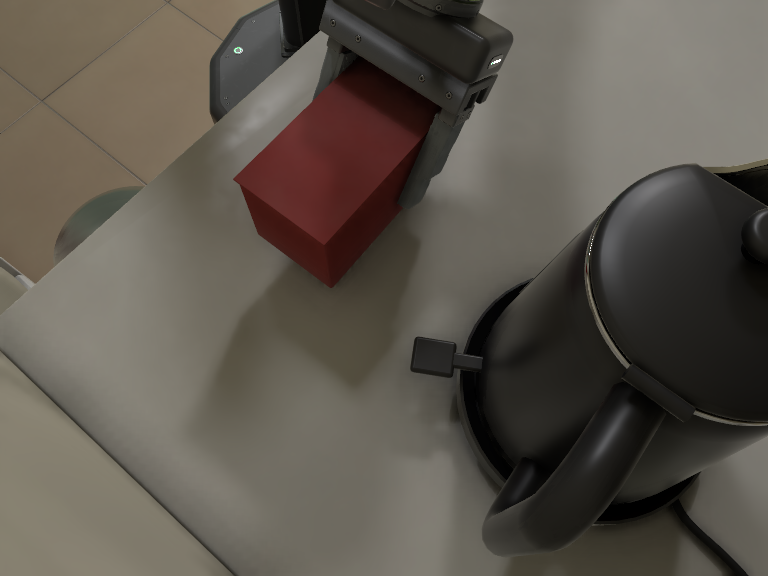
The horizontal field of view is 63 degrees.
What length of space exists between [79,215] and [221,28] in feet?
2.931

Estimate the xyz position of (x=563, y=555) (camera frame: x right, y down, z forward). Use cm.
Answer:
(12.1, 18.0, 42.4)

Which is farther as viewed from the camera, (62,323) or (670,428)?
(62,323)

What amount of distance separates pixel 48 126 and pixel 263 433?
1508 mm

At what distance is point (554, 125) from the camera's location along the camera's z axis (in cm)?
55.8

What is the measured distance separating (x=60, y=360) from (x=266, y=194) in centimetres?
21.5

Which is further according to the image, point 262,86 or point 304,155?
point 262,86

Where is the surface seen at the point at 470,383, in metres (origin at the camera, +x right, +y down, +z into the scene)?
(0.062, 0.068, 0.449)

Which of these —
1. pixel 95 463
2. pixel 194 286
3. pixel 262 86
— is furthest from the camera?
pixel 262 86

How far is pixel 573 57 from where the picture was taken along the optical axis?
0.588 meters

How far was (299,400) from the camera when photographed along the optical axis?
46.1 cm

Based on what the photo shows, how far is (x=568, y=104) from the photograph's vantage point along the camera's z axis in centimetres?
56.7

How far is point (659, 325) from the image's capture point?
25.2 centimetres

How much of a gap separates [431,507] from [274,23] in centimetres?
128.3

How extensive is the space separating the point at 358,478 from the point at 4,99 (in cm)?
169.0

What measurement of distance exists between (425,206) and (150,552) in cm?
32.8

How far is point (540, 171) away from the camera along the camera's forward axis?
1.771 feet

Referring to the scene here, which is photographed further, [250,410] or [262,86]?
[262,86]

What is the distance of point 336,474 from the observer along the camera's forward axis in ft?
1.448

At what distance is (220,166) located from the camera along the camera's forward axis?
0.537 m

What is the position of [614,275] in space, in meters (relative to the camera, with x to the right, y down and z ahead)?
(0.096, -0.005, 0.262)

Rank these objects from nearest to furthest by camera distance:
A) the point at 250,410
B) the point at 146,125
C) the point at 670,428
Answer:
the point at 670,428
the point at 250,410
the point at 146,125

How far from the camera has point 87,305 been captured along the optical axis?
19.16 inches
